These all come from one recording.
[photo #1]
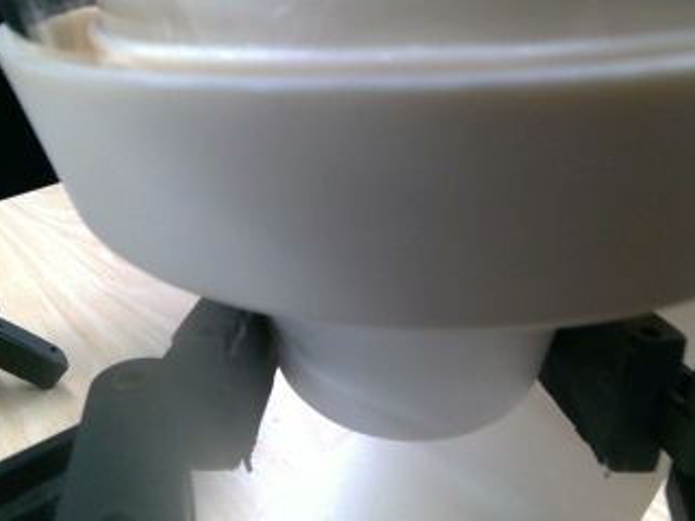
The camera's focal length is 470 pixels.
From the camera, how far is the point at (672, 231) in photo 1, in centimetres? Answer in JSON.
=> {"result_cm": 4.7}
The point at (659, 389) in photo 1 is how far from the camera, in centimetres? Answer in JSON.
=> {"result_cm": 6.8}
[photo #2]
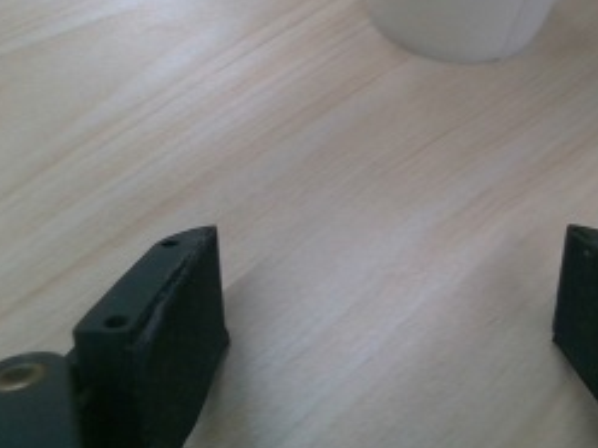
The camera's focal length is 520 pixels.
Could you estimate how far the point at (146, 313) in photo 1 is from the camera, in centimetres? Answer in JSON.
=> {"result_cm": 31.1}
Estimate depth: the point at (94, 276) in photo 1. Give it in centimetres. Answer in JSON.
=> {"result_cm": 35.1}
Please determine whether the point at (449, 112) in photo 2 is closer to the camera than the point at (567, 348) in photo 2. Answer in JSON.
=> {"result": false}
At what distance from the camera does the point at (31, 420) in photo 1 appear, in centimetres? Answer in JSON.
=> {"result_cm": 23.9}
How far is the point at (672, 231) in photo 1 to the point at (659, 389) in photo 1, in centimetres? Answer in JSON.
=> {"result_cm": 3.3}
